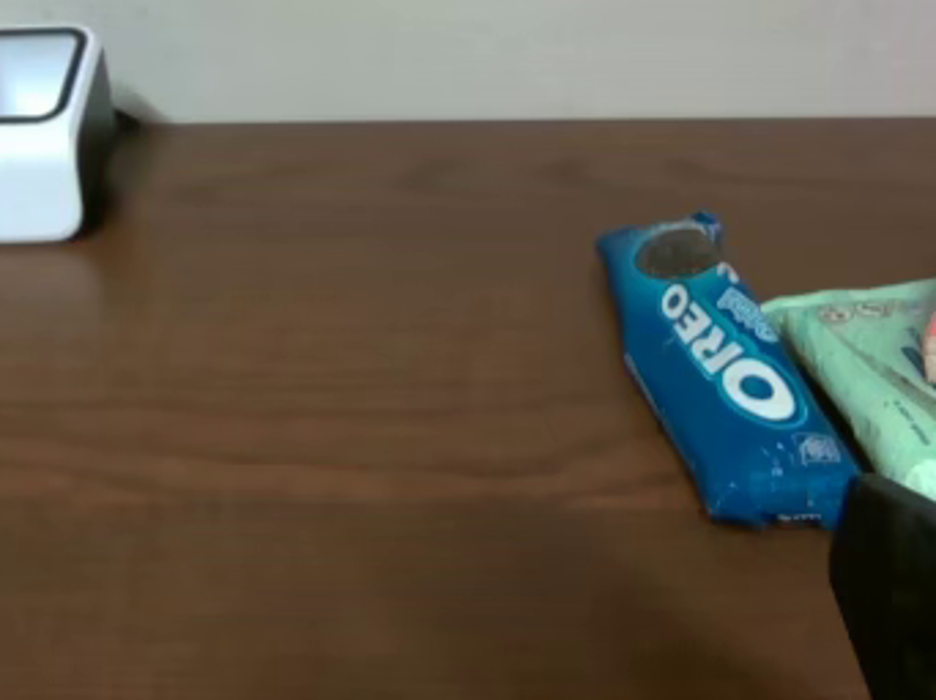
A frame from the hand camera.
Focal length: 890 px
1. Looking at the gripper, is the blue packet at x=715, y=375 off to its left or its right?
right
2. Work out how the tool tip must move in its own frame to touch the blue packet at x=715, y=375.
13.2 centimeters right, 10.8 centimeters down, 21.2 centimeters forward
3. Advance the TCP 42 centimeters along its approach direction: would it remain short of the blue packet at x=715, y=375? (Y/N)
N
